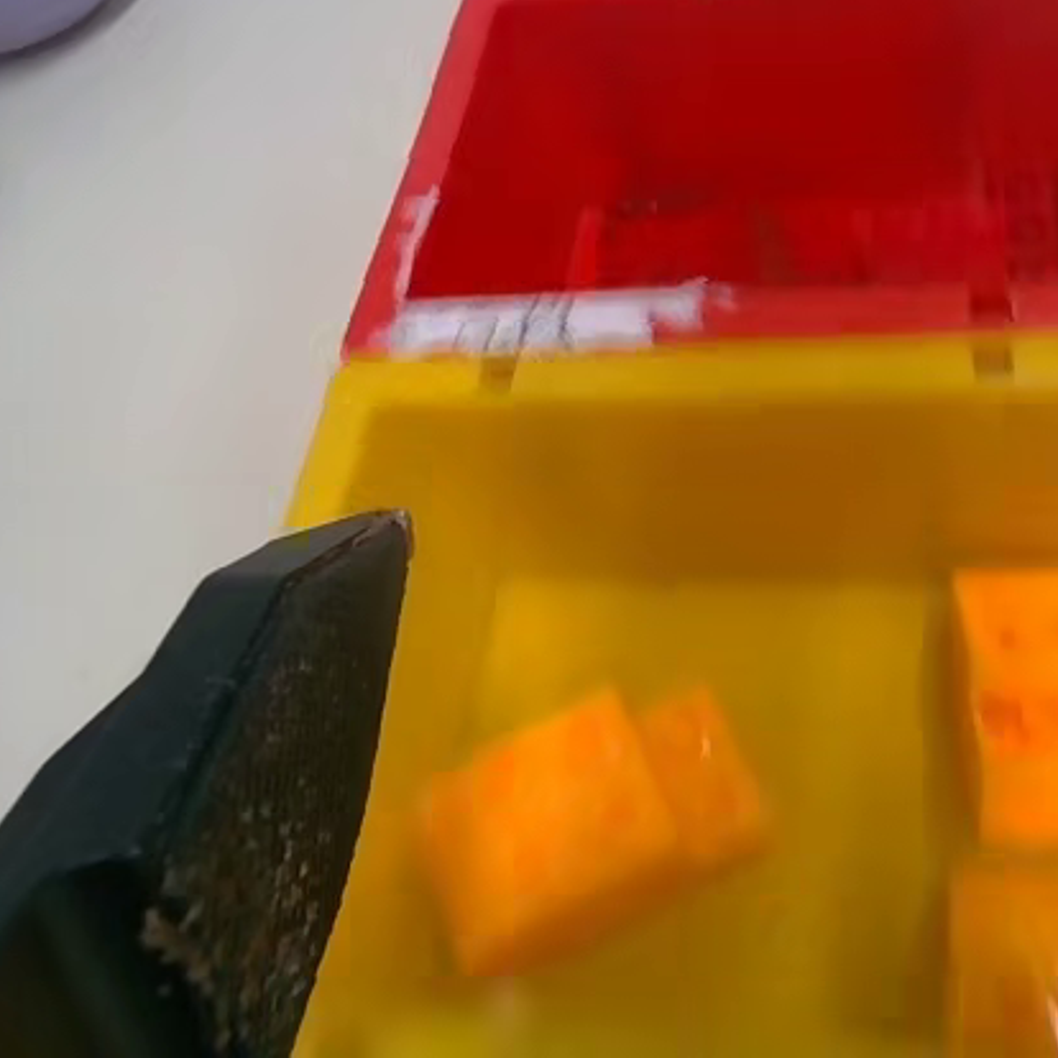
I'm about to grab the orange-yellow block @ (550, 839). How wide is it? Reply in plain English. I'd put it at 4.3 centimetres.
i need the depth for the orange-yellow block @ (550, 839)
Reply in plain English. 17.4 centimetres.
